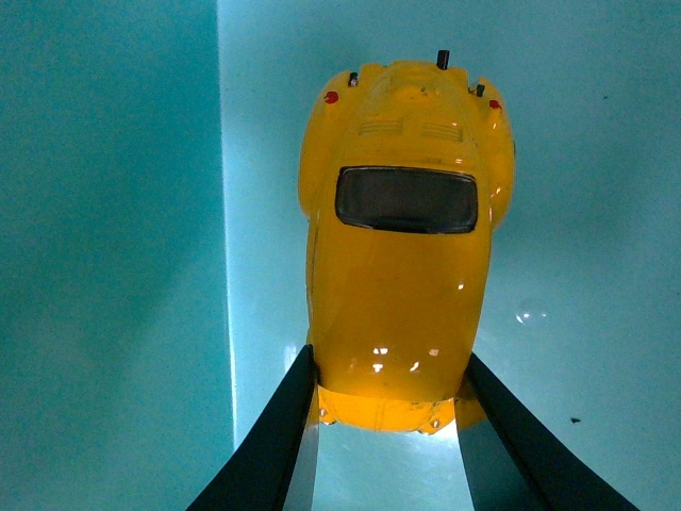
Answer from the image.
> Hey, which is nearer the camera, the point at (364, 266) or the point at (671, 345)?
the point at (364, 266)
> Tell me how far into the scene the yellow beetle toy at (399, 267) sits, measured from the camera.
3.1 in
> Along the viewing direction, how far away is the point at (398, 371)?
3.3 in
> camera distance: the point at (398, 405) less than the point at (570, 347)? Return a boolean.
true
